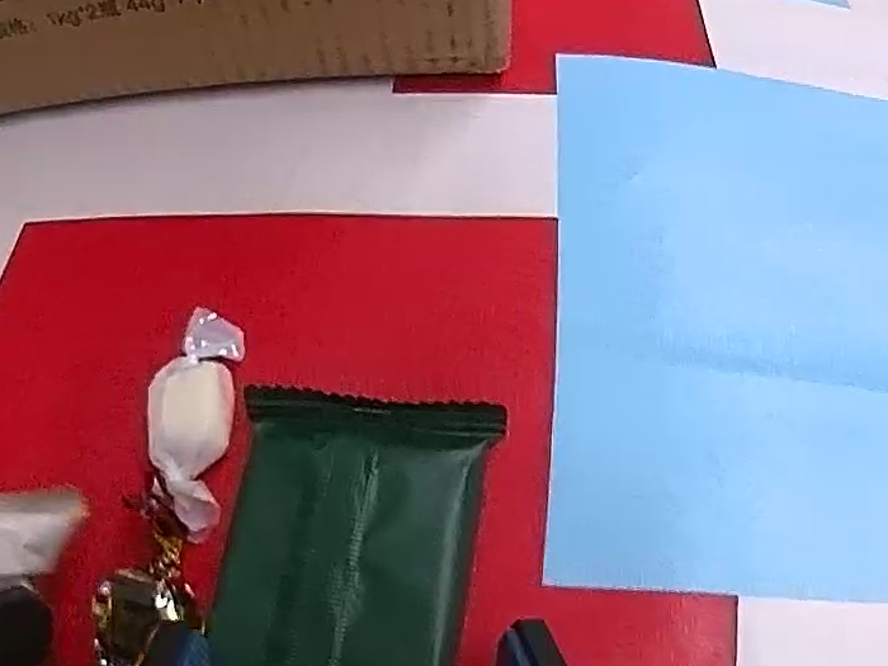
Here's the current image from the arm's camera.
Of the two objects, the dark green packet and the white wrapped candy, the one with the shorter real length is the white wrapped candy.
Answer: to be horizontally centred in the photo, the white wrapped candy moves right.
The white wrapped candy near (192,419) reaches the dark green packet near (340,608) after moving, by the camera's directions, 0.031 metres right, 0.034 metres down and 0.022 metres back.
